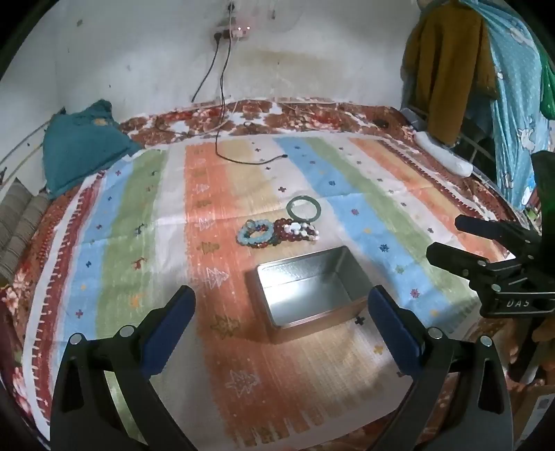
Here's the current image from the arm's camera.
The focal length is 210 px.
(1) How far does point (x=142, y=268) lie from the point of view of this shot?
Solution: Roughly 31.5 centimetres.
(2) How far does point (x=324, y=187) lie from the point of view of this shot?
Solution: Roughly 54.0 centimetres.
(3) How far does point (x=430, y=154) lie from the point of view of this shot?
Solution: Roughly 90.1 centimetres.
